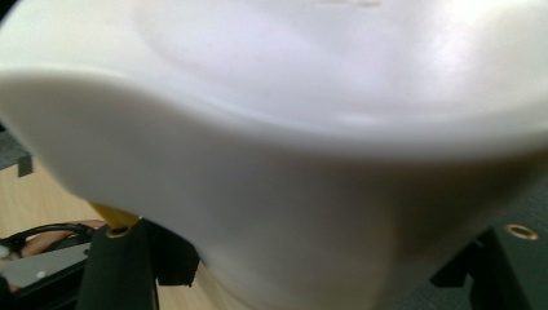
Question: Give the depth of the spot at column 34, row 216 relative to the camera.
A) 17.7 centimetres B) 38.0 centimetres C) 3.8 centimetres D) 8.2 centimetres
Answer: B)

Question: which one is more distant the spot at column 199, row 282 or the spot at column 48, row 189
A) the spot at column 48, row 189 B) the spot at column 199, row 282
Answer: A)

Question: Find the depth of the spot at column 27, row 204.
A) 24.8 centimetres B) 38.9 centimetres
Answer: B)

